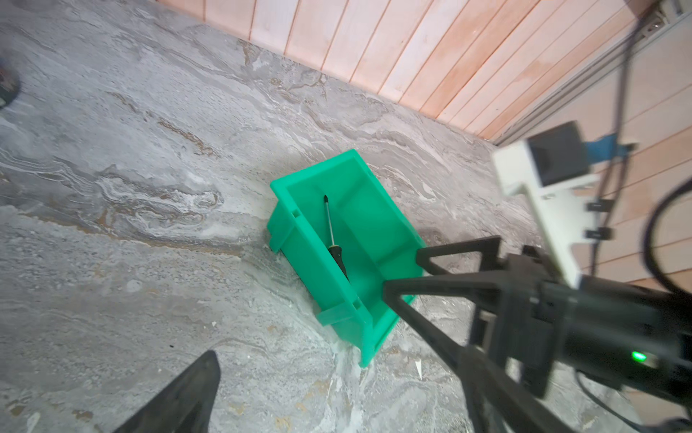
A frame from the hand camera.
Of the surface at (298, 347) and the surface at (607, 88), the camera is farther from the surface at (607, 88).
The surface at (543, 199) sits 13.7 cm from the camera.
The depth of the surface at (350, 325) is 22.4 cm.
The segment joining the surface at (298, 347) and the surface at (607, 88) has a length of 86.8 cm.
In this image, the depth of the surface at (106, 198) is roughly 21.8 cm.
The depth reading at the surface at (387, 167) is 43.1 cm.
